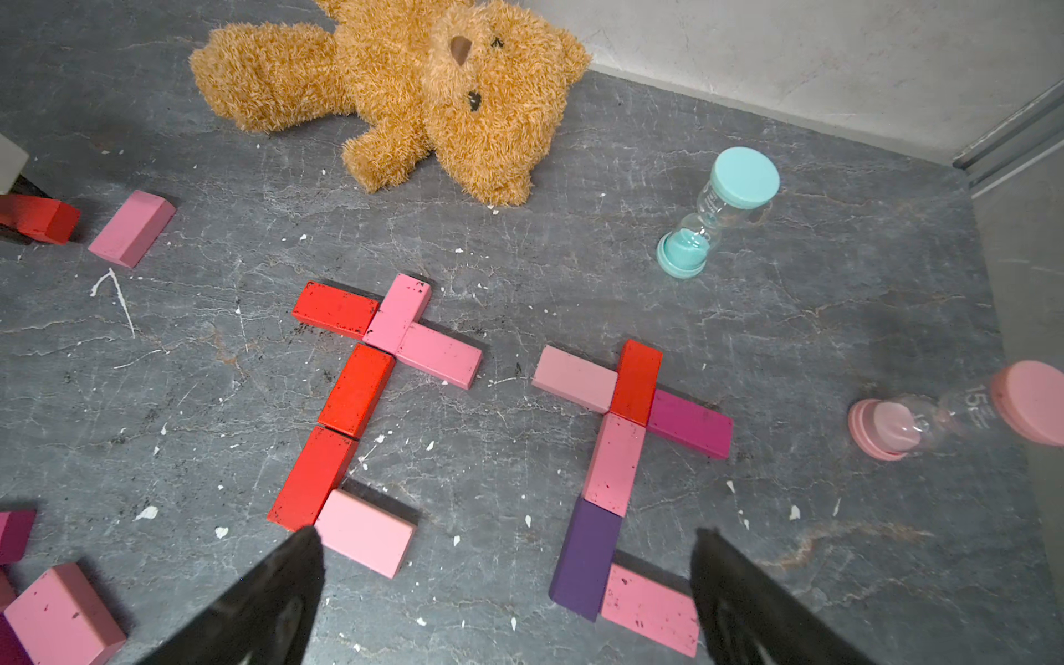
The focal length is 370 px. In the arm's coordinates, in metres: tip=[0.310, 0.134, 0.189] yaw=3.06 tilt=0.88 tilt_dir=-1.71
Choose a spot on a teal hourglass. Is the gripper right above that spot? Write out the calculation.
Teal hourglass: pixel (714, 213)
Where the gripper would land: (498, 523)
Offset right in the image ≈ 0.153 m
Offset up in the image ≈ 0.193 m
Image right, in the arm's axes = (cos(yaw), sin(yaw)) = (cos(3.06), sin(3.06)) = (-0.997, 0.082)
Image up, in the arm's axes = (-sin(yaw), cos(yaw)) = (-0.082, -0.997)
Move = offset right * image right + offset up * image up = 0.153 * (-0.997, 0.082) + 0.193 * (-0.082, -0.997) = (-0.168, -0.180) m
New position = tip + move = (0.310, 0.134) + (-0.168, -0.180) = (0.142, -0.046) m
Length of the move = sqrt((-0.168)^2 + (-0.180)^2) = 0.246 m
Lined up (within 0.02 m)? 0.246 >= 0.02, so no
